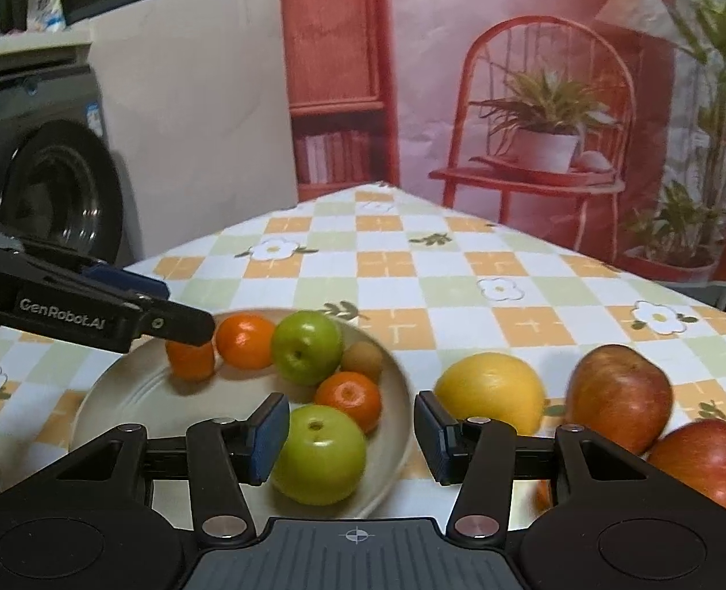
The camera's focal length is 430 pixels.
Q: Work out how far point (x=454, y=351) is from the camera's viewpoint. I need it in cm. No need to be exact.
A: 30 cm
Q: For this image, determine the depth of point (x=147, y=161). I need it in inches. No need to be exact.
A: 45 in
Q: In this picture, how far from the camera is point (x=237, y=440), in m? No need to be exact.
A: 0.10 m
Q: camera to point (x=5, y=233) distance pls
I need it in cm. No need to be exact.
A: 17 cm
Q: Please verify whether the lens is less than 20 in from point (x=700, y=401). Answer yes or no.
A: yes
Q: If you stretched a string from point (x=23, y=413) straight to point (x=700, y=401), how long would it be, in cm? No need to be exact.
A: 50 cm
